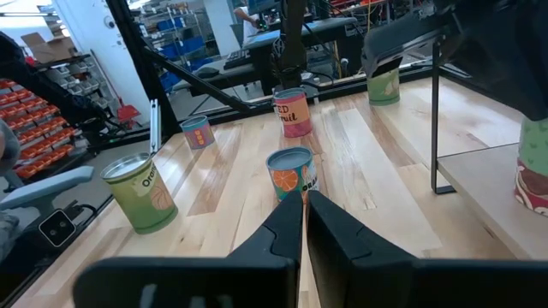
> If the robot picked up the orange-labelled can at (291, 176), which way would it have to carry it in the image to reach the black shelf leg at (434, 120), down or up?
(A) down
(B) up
(B)
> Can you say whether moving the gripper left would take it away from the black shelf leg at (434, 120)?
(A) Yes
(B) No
(A)
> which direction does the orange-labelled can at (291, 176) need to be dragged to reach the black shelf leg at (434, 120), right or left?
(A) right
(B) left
(A)
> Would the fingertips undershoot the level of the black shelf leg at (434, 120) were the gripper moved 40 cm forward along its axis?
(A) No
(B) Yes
(A)
